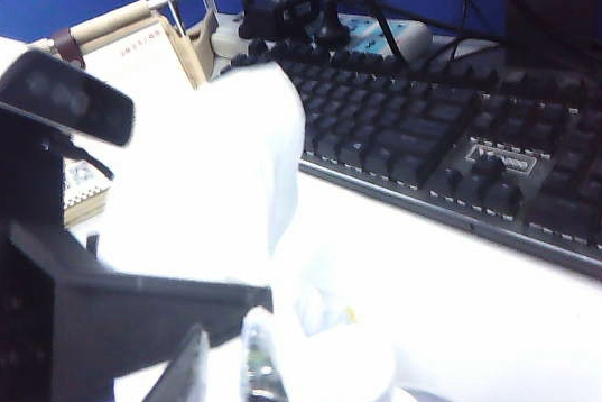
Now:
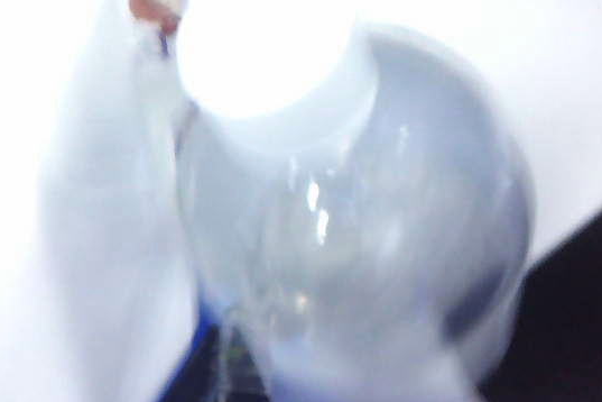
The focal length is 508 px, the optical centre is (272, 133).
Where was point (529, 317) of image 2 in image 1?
out of view
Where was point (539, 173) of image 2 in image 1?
out of view
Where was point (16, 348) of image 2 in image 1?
out of view
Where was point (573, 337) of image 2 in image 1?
out of view
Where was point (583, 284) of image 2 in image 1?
out of view
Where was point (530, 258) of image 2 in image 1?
out of view
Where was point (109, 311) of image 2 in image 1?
out of view
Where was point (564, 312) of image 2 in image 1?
out of view
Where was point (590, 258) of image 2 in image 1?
out of view
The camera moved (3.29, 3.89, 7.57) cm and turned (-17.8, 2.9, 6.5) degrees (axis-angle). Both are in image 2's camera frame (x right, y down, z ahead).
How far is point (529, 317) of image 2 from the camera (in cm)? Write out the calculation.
Same point in image 1: out of view, so can't triangulate
Depth ≈ 16.3 cm
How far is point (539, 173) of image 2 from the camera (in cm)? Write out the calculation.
Same point in image 1: out of view, so can't triangulate
Depth ≈ 18.9 cm
